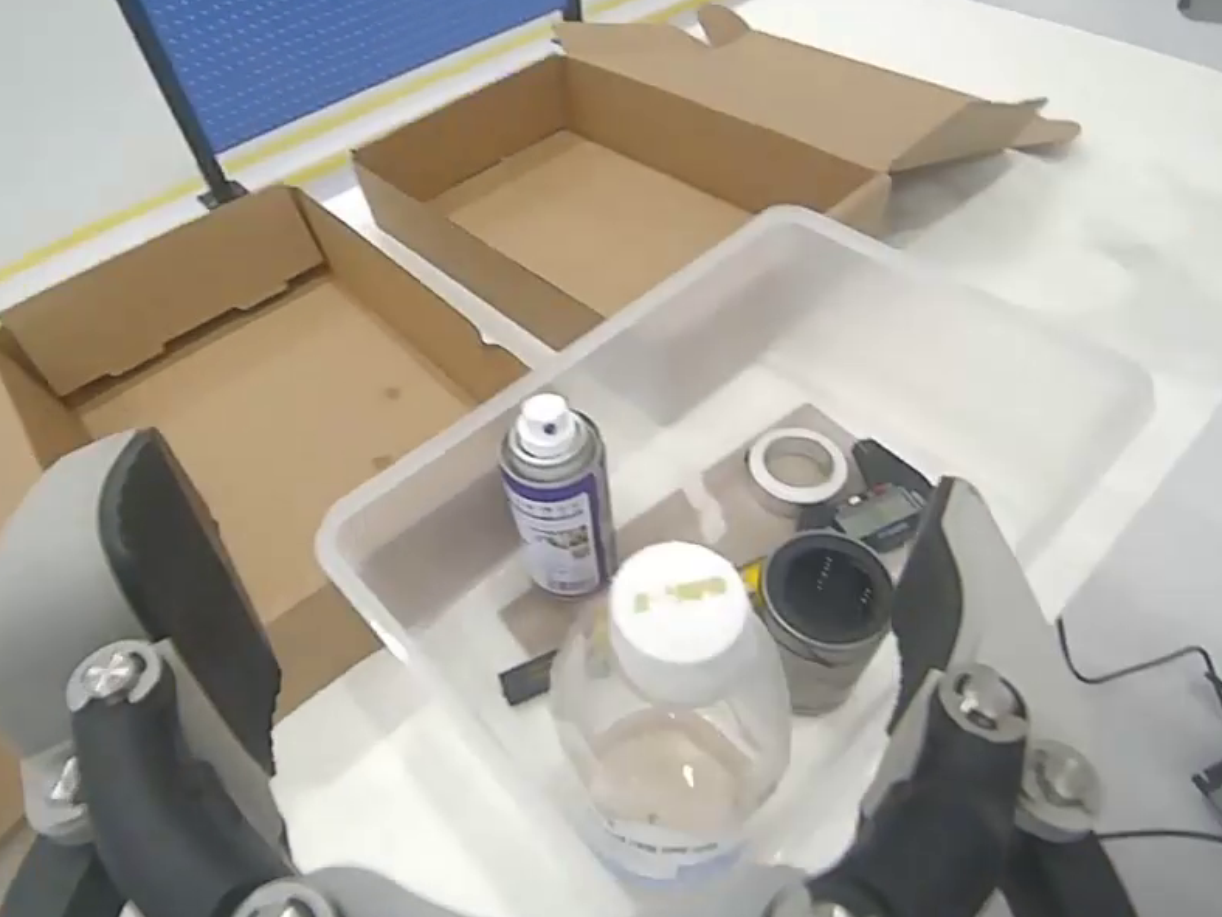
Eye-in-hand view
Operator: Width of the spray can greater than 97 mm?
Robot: no
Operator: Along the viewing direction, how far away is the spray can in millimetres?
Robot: approx. 301 mm
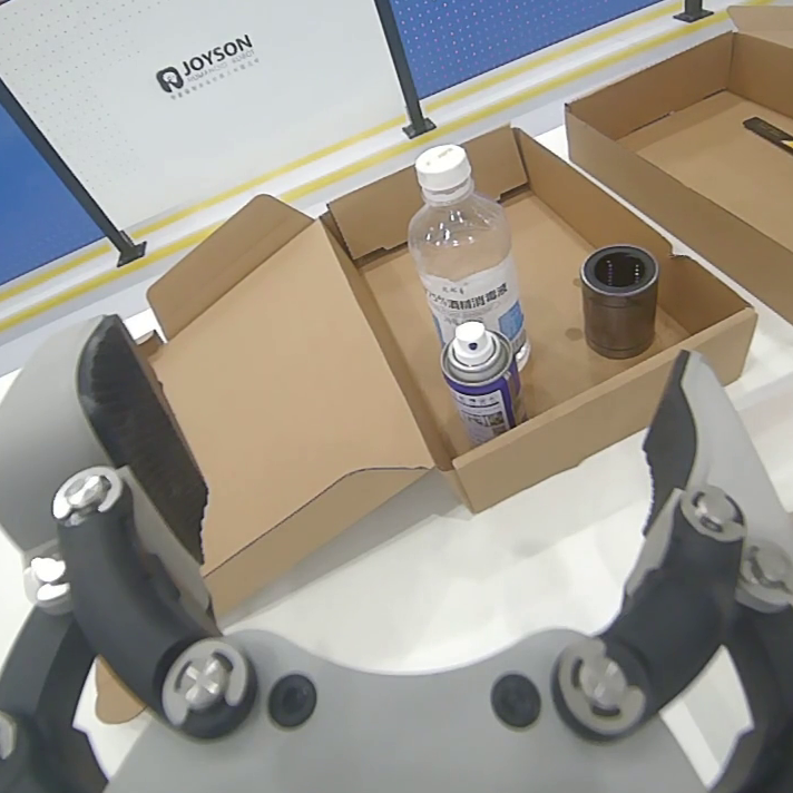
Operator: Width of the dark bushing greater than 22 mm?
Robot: yes
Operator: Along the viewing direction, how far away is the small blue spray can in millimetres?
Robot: approx. 304 mm
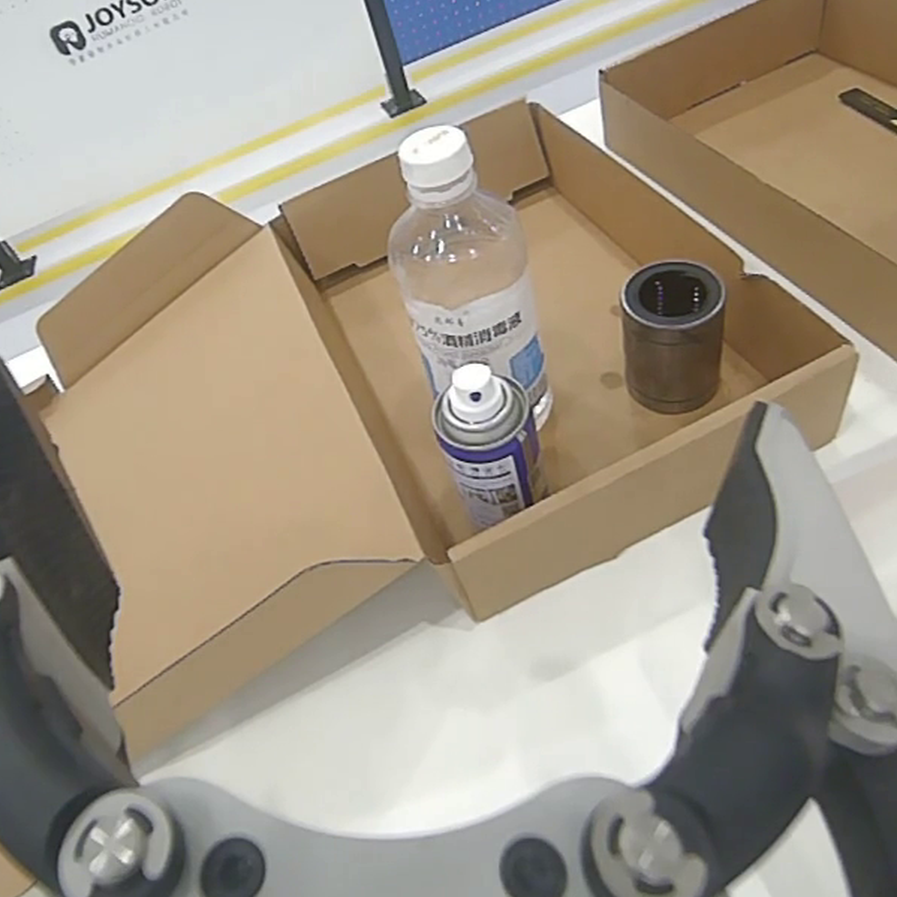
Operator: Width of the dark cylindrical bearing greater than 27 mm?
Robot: yes
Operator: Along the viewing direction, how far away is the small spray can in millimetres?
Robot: approx. 306 mm
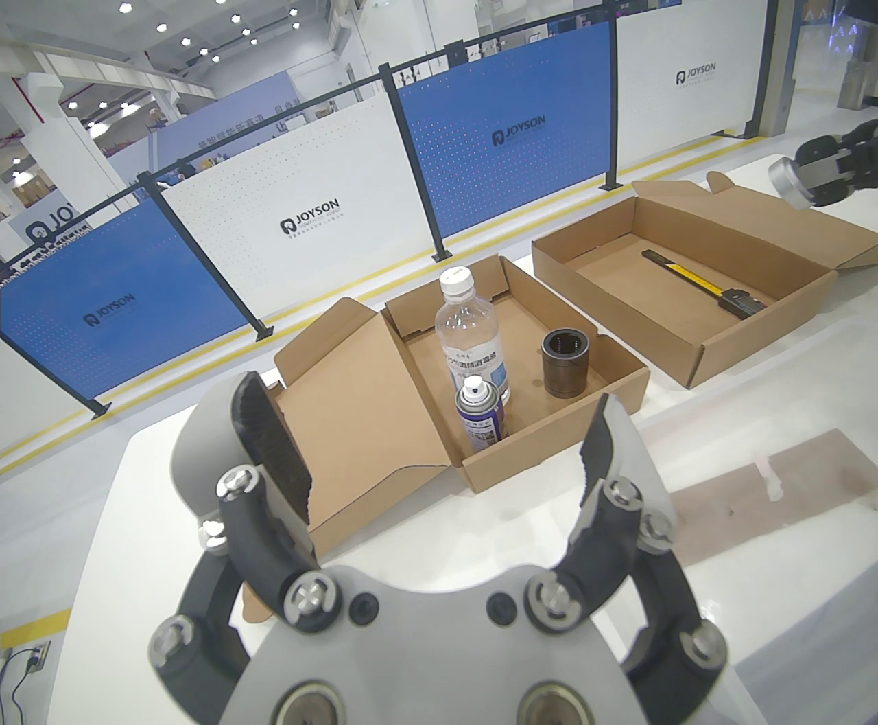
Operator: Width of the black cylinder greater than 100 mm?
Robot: no
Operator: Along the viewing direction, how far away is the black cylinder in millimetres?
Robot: approx. 352 mm
